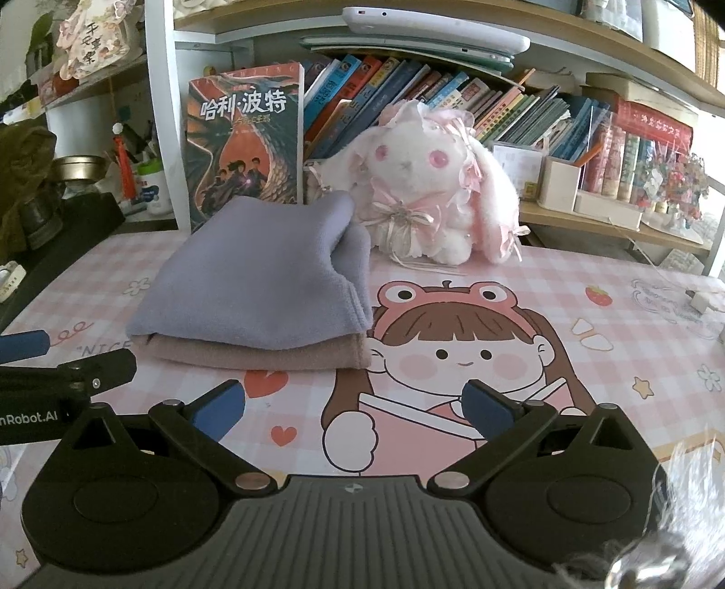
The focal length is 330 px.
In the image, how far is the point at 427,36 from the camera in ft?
1.00

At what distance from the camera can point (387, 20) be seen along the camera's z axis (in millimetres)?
273

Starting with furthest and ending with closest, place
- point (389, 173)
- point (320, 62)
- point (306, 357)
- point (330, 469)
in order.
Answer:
1. point (320, 62)
2. point (389, 173)
3. point (306, 357)
4. point (330, 469)

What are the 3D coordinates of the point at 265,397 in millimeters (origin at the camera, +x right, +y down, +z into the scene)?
(-61, 69, 232)

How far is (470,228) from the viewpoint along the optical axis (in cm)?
34.2

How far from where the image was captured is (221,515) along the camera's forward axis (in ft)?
0.15

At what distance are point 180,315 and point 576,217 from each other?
1.671 feet

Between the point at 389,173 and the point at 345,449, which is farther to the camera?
the point at 389,173

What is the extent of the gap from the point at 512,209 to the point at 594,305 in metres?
0.14

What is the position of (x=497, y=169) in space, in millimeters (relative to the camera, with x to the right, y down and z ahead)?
(159, -143, 321)

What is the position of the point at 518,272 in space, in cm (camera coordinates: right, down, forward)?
(19.6, -3.5, 36.1)

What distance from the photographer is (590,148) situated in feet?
1.25

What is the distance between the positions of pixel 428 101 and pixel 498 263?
24.6 cm

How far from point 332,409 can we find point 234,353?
8.6 cm

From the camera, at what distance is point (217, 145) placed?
0.39m

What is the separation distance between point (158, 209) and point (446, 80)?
52.9 centimetres

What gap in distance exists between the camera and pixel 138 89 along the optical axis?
0.61 m

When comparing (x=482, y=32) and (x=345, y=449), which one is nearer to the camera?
(x=345, y=449)

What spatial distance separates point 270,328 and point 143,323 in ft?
0.35

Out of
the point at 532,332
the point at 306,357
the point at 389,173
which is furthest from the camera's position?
the point at 389,173

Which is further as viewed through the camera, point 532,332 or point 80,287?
point 80,287

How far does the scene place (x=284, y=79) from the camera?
0.35m

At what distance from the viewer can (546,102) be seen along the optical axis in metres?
0.37
